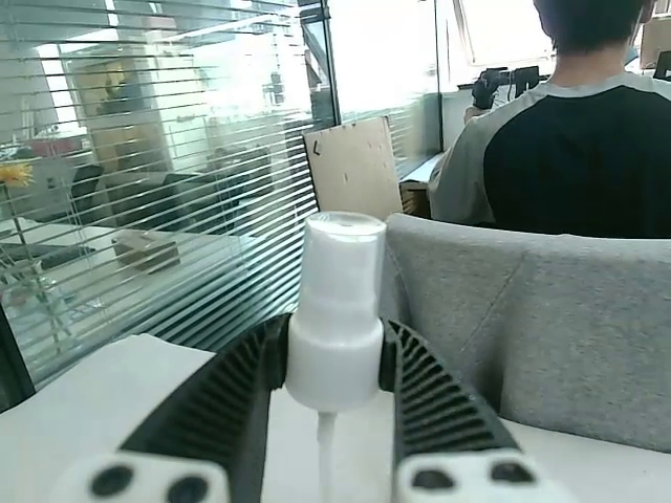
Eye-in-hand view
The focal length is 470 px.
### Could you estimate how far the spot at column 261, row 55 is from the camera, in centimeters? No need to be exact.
119

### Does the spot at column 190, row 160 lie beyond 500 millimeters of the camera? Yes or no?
Yes

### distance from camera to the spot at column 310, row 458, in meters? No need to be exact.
0.52

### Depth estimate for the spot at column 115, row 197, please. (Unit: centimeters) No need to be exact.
87

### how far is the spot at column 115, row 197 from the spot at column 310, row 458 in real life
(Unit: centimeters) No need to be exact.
61

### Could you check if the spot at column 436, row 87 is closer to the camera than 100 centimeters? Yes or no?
No

